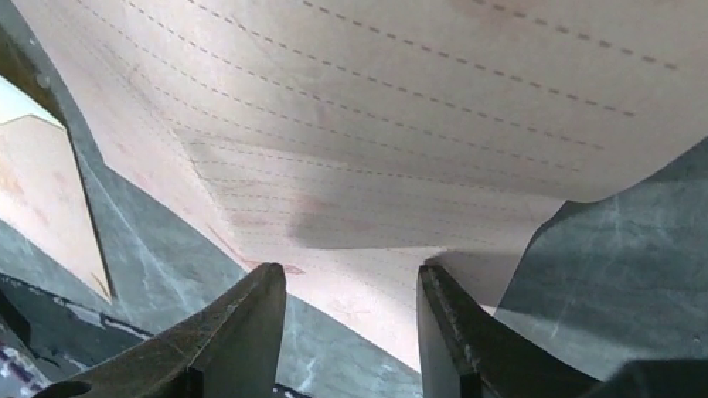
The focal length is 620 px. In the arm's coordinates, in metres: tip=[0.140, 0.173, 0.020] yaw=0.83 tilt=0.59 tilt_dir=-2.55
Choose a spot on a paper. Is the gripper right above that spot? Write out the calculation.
Paper: pixel (387, 51)
Going straight down, the gripper lands at: (362, 262)
Error right in the image ~ 0.014 m
Error up in the image ~ 0.067 m
Image right, in the arm's axes = (cos(yaw), sin(yaw)) = (cos(0.83), sin(0.83)) = (0.675, 0.738)
Image up, in the arm's axes = (-sin(yaw), cos(yaw)) = (-0.738, 0.675)
Move = error right * image right + error up * image up = 0.014 * (0.675, 0.738) + 0.067 * (-0.738, 0.675) = (-0.040, 0.056) m
New position = tip + move = (0.140, 0.173) + (-0.040, 0.056) = (0.100, 0.229) m
Length of the move = sqrt((-0.040)**2 + 0.056**2) = 0.069 m
Lined up (within 0.02 m)? 0.069 >= 0.02, so no
